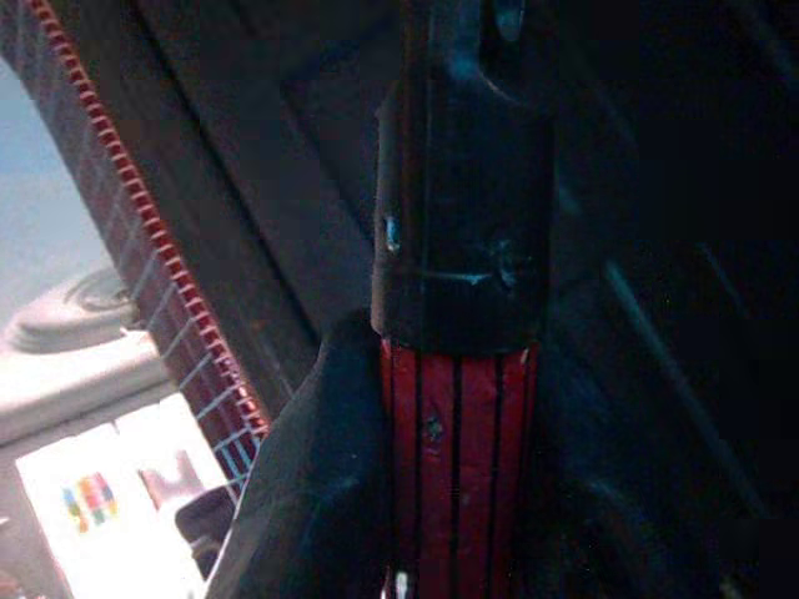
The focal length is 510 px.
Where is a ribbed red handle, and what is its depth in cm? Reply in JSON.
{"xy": [458, 411], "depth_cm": 6.4}
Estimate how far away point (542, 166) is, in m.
0.060
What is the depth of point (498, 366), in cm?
6.3
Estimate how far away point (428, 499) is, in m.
0.067
